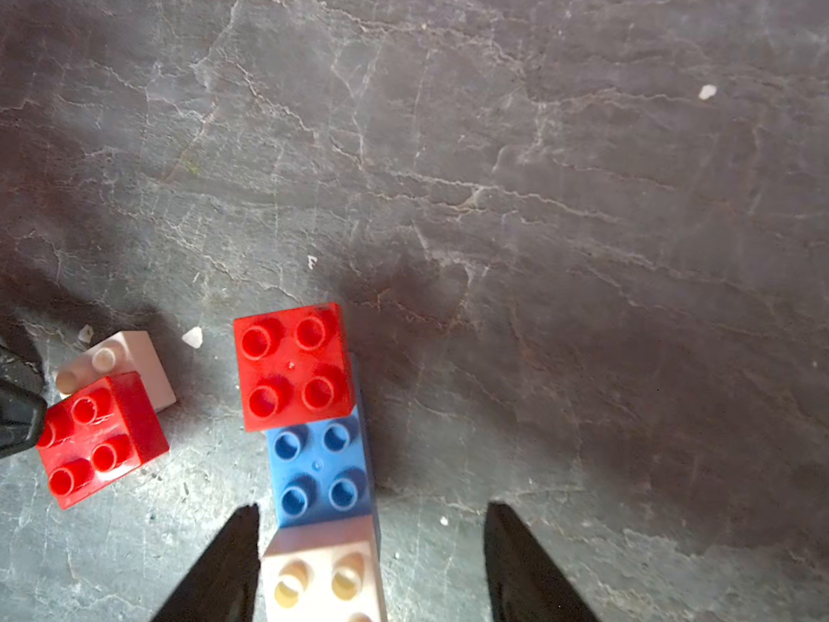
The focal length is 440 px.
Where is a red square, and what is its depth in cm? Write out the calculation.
Position in the image: (293, 367)
Endpoints: (239, 375), (349, 358)
Apparent span = √((349 − 239)² + (375 − 358)²) = 111 px
True span ≈ 3.3 cm
Depth = focal length × true span ÷ apparent span = 440 × 3.3 ÷ 111 = 13.1 cm
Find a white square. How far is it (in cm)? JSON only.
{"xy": [327, 602], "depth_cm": 12.1}
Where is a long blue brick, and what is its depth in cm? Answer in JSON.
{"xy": [320, 467], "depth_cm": 14.5}
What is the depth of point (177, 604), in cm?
6.8
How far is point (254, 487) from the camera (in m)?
0.18
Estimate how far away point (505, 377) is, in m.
0.18
